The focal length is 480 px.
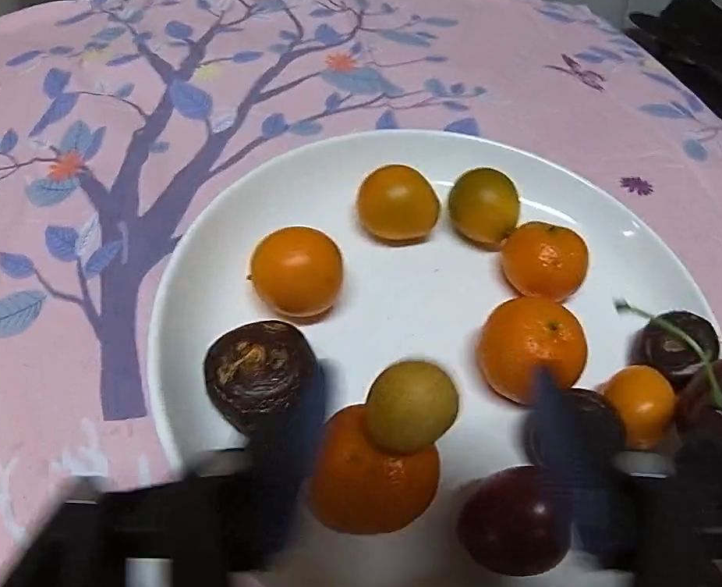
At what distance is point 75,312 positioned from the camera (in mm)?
204

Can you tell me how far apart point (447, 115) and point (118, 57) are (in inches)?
11.37

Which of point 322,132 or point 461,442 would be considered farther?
point 322,132

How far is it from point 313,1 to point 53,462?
46.6 cm

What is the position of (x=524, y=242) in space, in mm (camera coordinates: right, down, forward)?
(77, -24, 216)

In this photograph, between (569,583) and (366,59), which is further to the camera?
(366,59)

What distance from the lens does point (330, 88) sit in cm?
34.3

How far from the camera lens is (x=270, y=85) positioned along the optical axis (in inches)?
13.25

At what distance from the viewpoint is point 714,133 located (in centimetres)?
37.0

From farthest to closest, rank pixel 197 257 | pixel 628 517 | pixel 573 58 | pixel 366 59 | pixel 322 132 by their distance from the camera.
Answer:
pixel 573 58
pixel 366 59
pixel 322 132
pixel 197 257
pixel 628 517

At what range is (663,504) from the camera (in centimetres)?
5.9

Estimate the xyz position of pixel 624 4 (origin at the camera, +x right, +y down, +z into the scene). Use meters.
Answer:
(0.694, -0.784, 0.984)

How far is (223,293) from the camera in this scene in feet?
0.664

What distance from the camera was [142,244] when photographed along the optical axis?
23.2 centimetres

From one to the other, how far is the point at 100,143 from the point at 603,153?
14.74 inches

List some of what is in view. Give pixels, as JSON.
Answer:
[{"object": "white plate", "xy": [407, 154]}]

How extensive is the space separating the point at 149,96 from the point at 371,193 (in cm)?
20.9

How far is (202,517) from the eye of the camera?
0.069 metres
